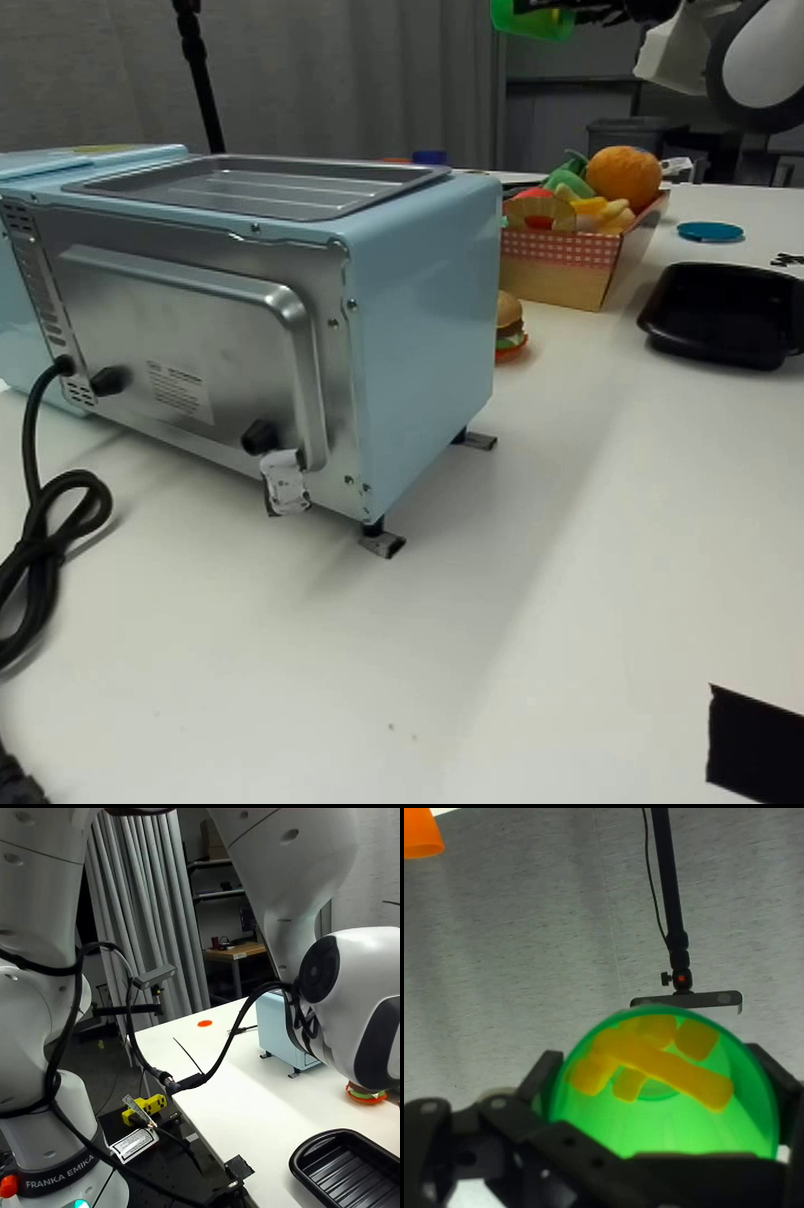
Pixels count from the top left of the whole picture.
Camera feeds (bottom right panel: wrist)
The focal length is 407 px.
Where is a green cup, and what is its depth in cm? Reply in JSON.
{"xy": [653, 1131], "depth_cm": 18.0}
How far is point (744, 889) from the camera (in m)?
1.017
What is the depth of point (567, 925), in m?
1.188
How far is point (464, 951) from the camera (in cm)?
129.0
